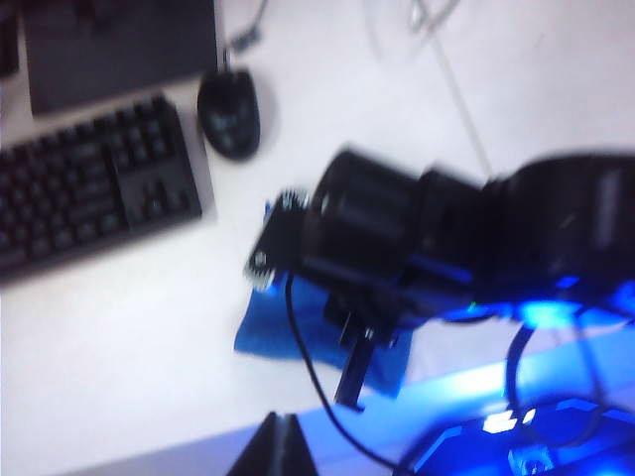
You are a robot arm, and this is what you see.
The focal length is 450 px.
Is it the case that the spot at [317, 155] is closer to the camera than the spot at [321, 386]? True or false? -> false
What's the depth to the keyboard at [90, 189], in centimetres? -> roughly 44.4 cm
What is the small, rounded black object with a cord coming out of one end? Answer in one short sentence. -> It is a computer mouse.
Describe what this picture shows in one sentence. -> A black robot arm with a gripper and a trailing cable reaches over a blue cloth-like item on a white table, with a computer keyboard and mouse nearby and blue light glowing at the lower right.
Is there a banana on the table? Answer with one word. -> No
